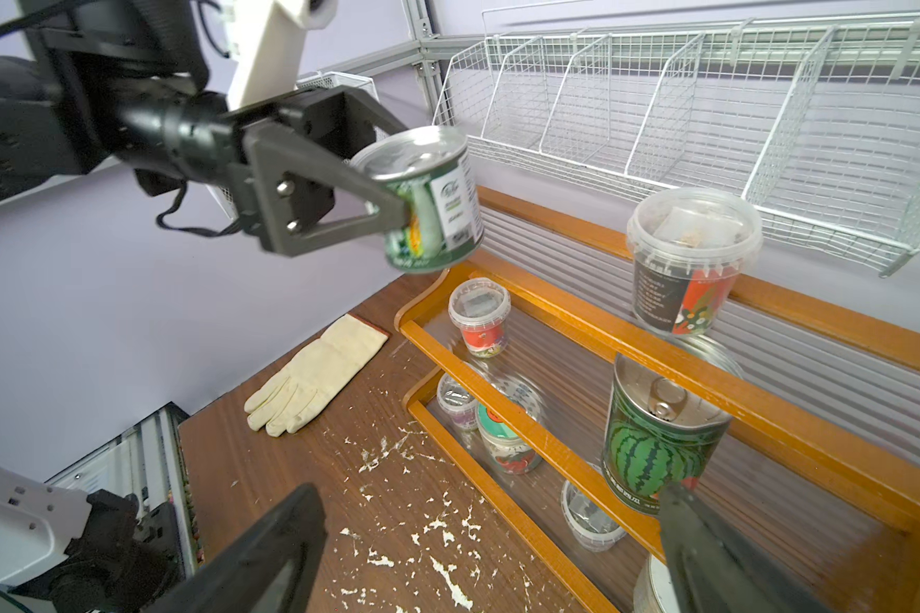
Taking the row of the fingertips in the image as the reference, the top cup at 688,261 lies above it.
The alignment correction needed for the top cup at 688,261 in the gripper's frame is 10.6 cm right and 2.4 cm up.
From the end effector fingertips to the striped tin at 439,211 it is 14.8 cm.
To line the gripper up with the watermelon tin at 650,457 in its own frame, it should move 10.6 cm right and 9.8 cm down.
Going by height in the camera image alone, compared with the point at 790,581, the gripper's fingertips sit higher.
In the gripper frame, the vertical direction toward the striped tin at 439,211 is up.
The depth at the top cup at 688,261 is 18.7 cm.
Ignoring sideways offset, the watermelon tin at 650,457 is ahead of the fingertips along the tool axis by 10.3 cm.
